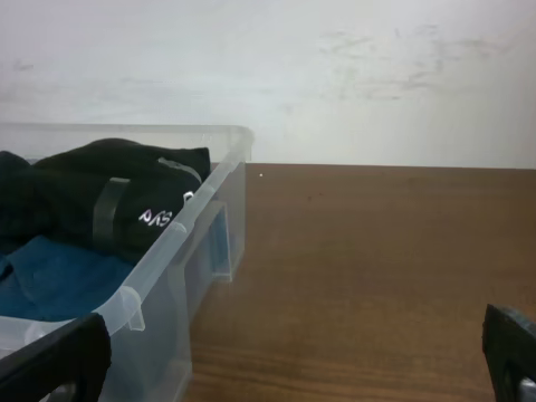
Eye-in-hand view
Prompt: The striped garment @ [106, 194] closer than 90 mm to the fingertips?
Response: nope

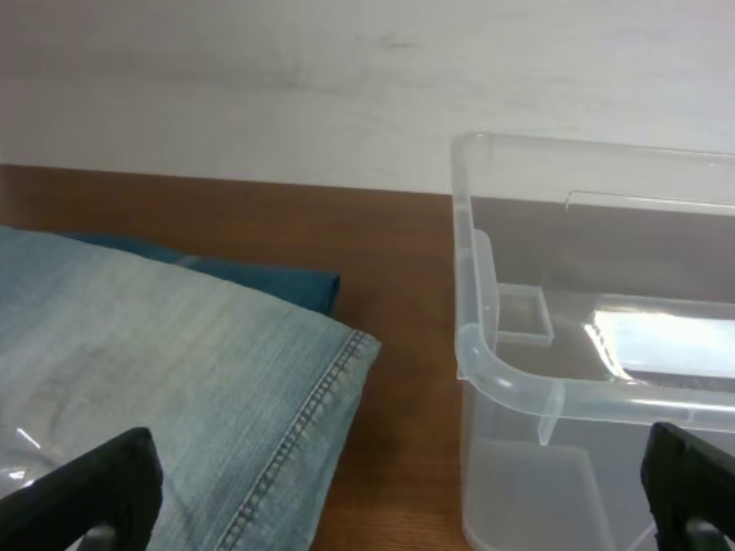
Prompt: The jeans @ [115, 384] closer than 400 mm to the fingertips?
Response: yep

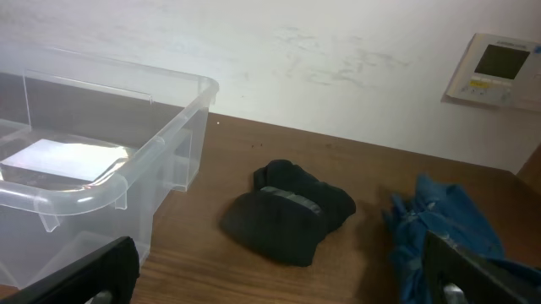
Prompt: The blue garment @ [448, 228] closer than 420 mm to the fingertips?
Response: yep

